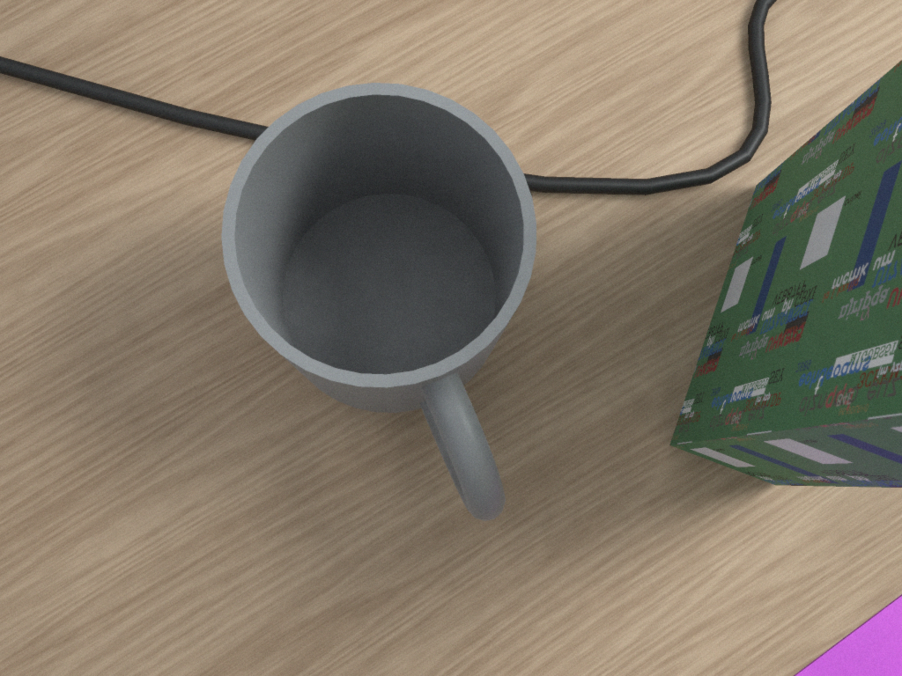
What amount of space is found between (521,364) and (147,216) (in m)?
0.129

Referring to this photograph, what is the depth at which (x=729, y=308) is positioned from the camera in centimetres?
27.4

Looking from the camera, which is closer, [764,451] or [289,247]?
[764,451]

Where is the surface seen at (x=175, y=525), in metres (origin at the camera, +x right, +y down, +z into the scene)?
(-0.084, 0.057, 0.275)

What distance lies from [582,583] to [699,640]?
0.040 meters

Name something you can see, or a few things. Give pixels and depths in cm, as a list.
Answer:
- mug (386, 257): 28.6 cm

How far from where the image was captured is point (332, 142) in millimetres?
237

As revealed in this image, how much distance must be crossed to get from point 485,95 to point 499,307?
80mm

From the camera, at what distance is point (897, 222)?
178 millimetres

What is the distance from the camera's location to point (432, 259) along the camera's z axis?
0.940ft

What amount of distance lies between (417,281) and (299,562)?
0.094 metres

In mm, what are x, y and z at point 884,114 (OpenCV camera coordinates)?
(99, -51, 206)

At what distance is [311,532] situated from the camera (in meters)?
0.276

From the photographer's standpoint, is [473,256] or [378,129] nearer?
[378,129]

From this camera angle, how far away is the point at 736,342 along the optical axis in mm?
253

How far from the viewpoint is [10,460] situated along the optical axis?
27.6 cm

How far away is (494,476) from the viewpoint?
0.710ft
